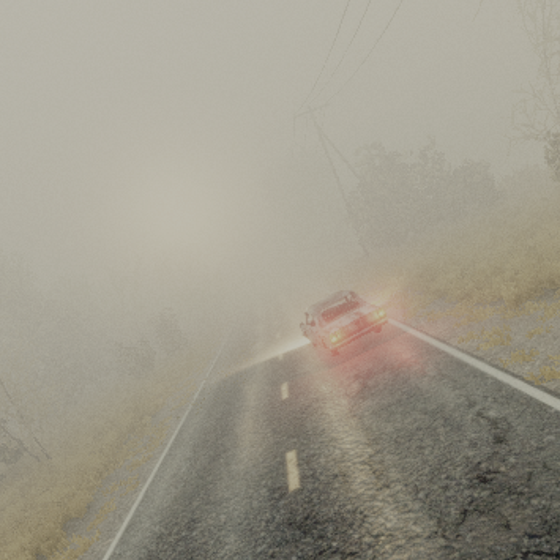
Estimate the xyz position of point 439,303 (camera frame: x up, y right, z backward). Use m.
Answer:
(-0.77, 4.84, -14.95)

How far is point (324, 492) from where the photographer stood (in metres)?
6.50

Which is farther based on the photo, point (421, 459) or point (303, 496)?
point (303, 496)

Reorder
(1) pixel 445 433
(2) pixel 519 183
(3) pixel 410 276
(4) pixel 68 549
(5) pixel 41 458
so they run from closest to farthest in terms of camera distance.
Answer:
(1) pixel 445 433, (4) pixel 68 549, (3) pixel 410 276, (5) pixel 41 458, (2) pixel 519 183

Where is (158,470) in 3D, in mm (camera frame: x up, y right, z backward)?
(-4603, -2878, -11811)

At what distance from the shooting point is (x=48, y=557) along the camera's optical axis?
1020cm

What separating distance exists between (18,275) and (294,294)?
22585 millimetres

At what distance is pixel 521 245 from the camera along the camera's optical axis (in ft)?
51.2

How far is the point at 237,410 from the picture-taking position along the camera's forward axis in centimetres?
1320

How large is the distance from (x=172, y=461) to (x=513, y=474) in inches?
350

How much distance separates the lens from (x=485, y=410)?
21.9 ft

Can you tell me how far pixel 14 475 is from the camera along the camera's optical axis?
72.9 ft

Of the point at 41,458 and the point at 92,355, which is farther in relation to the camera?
the point at 92,355

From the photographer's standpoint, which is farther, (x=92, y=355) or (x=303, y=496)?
(x=92, y=355)

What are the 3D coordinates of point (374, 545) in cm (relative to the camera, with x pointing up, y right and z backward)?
(-278, 99, -489)

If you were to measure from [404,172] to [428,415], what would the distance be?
29.9 m

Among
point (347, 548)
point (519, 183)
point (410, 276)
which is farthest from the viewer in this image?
point (519, 183)

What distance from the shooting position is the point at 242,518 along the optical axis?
699cm

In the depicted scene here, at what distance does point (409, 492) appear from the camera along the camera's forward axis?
217 inches

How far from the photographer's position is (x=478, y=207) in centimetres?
3410

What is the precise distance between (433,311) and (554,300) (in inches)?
166
